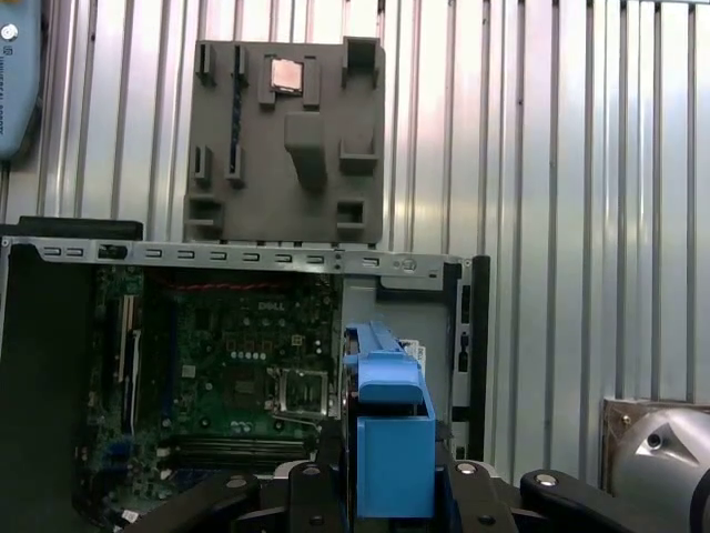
From this vantage point, how far off is the spot at pixel (617, 87)? (in m) Just the number. -> 0.496
Find out if the spot at pixel (423, 455) is farther than 0.3 metres from the camera
(Y/N) -> N
what is distance of the spot at pixel (667, 278) to the camera
(in m) Just the number. -> 0.486
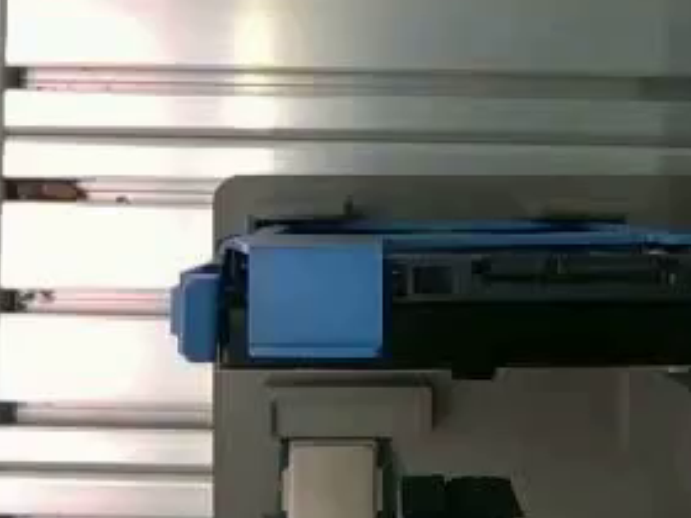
From this vantage point, how far off is the spot at pixel (277, 168)? (in m) Just the number. -> 0.350
Find out if the spot at pixel (154, 319) is farther than 0.2 metres from the camera
(Y/N) -> Y
what is distance of the spot at pixel (1, 109) to the camera
(in m) Just the number. -> 0.355
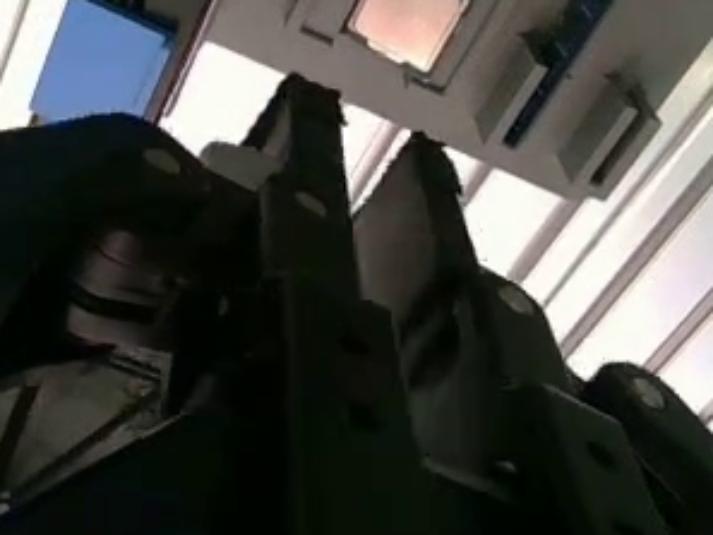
From this vantage point, how far off is the spot at pixel (663, 118)? (in m) Just the number. -> 0.361
Find out if the spot at pixel (512, 116) is farther than 0.1 metres from the camera
(Y/N) -> Y
what is distance of the spot at pixel (82, 315) to the camera
(in m) Just the number. -> 0.104
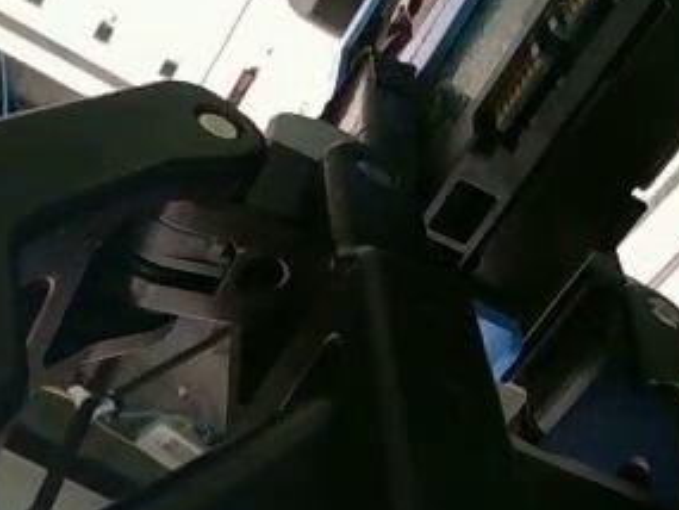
From this vantage point, how far off is the spot at pixel (537, 394)? (in m) Just the number. -> 0.126
Find out if the spot at pixel (468, 32) is farther than 0.3 metres from the camera
(Y/N) -> N
what is distance of the spot at pixel (79, 10) to the camera
(in m) Just the number. -> 0.522
